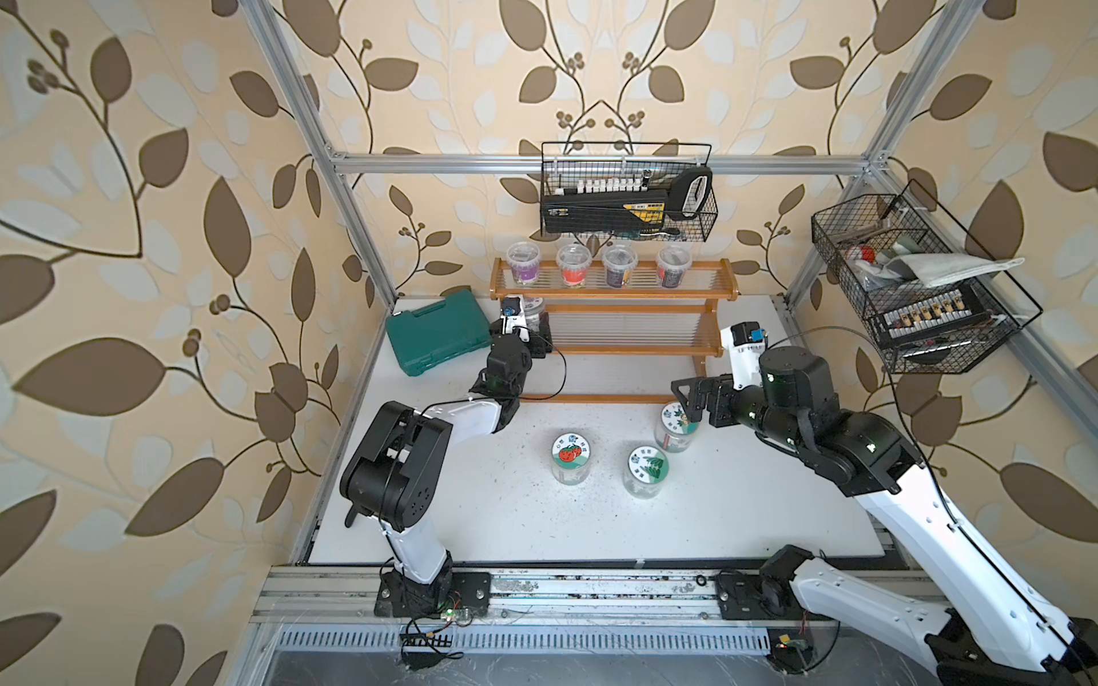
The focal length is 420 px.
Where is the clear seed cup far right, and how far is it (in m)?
(673, 261), 0.811 m
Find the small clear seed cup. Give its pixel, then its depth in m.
(620, 260), 0.819 m
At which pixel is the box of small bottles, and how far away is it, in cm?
(934, 314), 67.9 cm
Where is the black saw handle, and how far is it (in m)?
(679, 186), 0.856 m
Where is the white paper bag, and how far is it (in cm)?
(931, 270), 65.0 cm
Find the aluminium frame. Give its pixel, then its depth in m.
(325, 164), 0.923 m
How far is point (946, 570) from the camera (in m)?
0.406
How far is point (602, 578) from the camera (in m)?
0.778
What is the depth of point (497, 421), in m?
0.691
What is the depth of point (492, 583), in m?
0.770
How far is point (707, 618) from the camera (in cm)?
73.4
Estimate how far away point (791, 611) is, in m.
0.684
